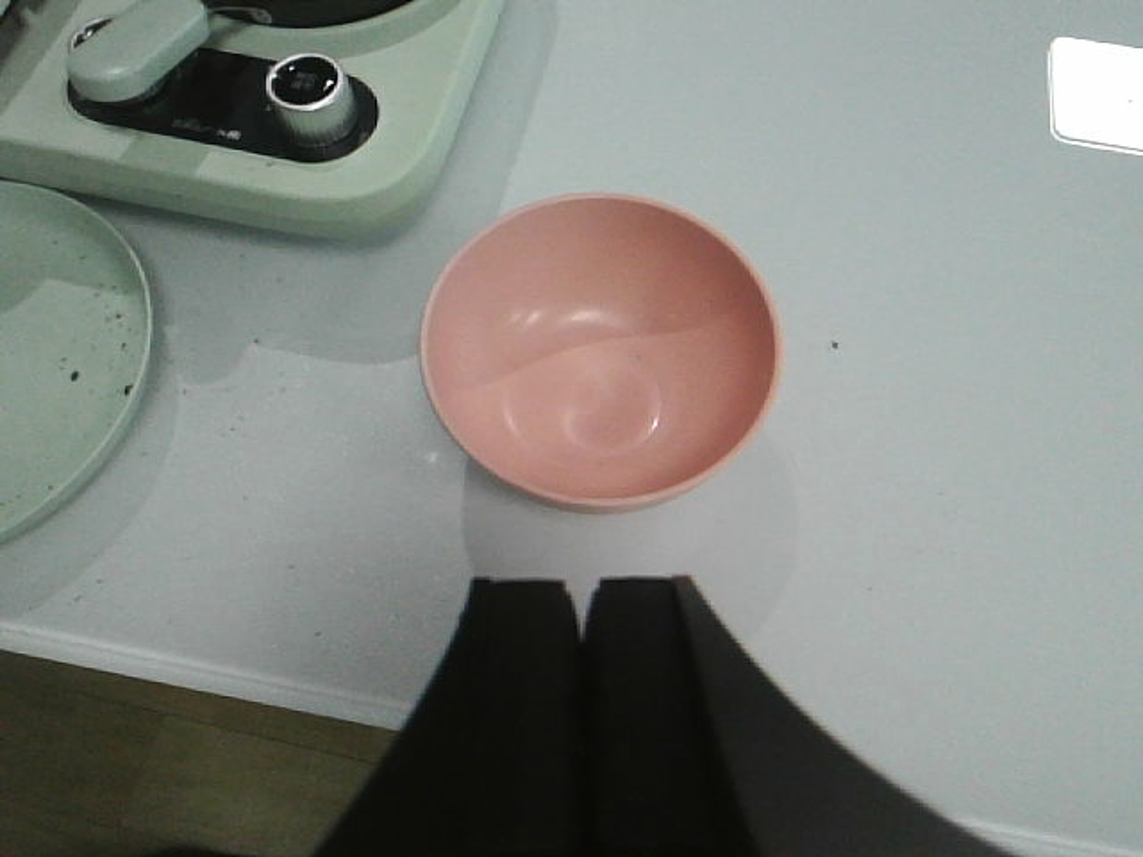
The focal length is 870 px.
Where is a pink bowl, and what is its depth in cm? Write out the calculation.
Pixel: (600, 349)
Endpoints: (484, 465), (715, 234)
Size in the image = √((715 - 484)² + (465 - 234)²) = 327 px
Physical size ≈ 12.8 cm
Depth = focal length · physical size / size in the image = 870 · 12.8 / 327 = 34.1 cm
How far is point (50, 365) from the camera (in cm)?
37.0
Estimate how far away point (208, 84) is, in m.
0.37
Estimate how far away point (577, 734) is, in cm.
8.2
